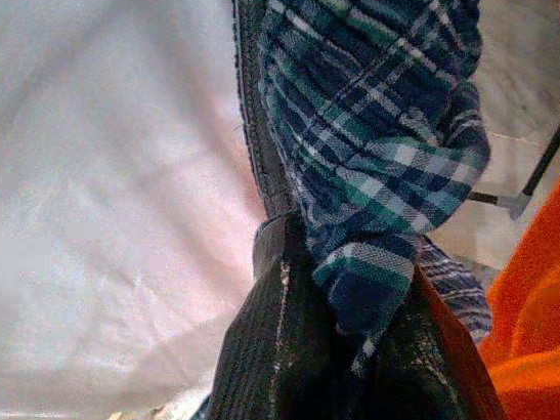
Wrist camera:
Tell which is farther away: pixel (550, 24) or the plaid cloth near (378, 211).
Pixel (550, 24).
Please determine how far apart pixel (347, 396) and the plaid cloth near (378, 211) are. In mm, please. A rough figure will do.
28 mm.
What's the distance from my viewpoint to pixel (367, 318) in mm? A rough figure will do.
61 mm.
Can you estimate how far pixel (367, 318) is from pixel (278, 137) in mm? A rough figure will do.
34 mm.
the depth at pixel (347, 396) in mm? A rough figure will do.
62 mm.
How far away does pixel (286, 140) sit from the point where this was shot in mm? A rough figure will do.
73 mm.
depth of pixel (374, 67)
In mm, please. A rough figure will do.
65 mm.
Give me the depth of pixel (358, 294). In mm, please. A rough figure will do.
60 mm.
